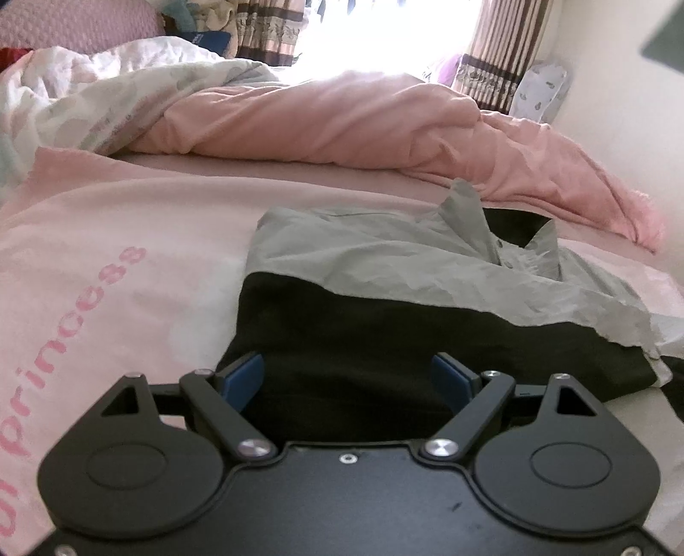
Q1. Tell me if the spot at (239,401) is farther away than the spot at (84,318). True or false?
A1. False

Q2. Tell me if the spot at (247,237) is farther away than the spot at (393,524). True or false?
A2. True

Q3. Tell me if the spot at (424,50) is farther away than the spot at (255,323). True or false?
A3. True

